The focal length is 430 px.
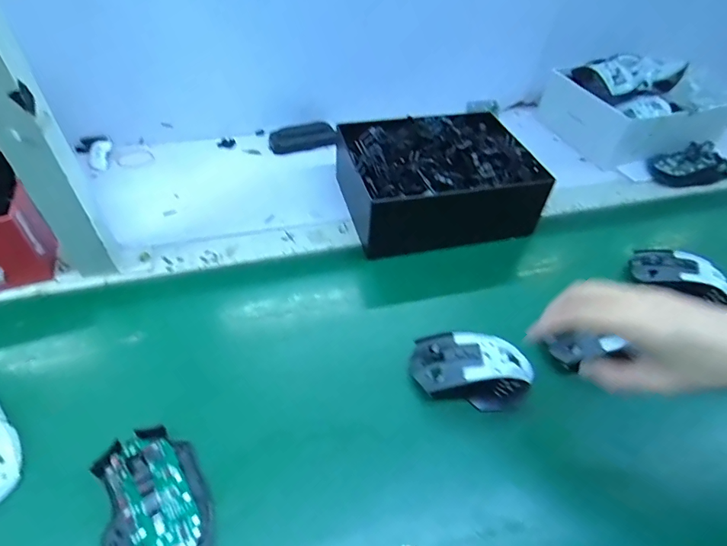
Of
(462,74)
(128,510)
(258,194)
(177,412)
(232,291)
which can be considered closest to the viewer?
(128,510)

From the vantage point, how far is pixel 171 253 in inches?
20.23

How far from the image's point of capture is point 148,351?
1.502ft

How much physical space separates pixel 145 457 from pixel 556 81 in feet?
2.56

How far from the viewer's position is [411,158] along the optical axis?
527mm

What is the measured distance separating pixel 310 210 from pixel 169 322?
0.23 meters

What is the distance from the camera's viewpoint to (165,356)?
0.46m

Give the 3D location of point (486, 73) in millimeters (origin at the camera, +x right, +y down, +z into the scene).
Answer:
(226, -365, 792)

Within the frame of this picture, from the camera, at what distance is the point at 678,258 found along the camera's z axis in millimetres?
505

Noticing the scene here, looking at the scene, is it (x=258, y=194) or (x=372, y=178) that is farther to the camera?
(x=258, y=194)

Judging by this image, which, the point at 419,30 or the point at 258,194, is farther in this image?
the point at 419,30

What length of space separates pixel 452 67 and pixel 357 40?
0.24 meters

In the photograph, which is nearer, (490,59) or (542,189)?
(542,189)

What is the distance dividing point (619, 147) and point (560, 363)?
42.9cm

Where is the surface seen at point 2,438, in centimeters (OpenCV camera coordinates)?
(-28.4, 13.0, 34.0)

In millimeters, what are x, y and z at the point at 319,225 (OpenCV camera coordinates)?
(-57, -62, 565)

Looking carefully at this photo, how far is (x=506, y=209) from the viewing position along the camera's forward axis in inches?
20.35

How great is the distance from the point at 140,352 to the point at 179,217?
0.619ft

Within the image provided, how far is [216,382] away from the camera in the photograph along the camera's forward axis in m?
0.47

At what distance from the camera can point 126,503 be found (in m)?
0.32

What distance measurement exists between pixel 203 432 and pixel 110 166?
0.41m

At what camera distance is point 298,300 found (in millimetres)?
498

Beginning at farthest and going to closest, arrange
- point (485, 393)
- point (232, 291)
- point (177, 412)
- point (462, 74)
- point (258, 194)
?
1. point (462, 74)
2. point (258, 194)
3. point (232, 291)
4. point (177, 412)
5. point (485, 393)
